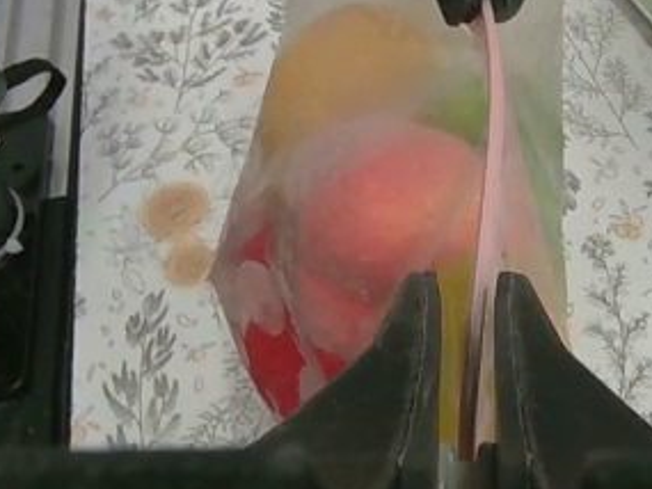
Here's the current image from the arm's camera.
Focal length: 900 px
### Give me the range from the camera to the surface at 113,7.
65.4 cm

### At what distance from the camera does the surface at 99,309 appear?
50.5 cm

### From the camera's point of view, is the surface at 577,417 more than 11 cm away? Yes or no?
No

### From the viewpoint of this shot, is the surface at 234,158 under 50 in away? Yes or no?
Yes

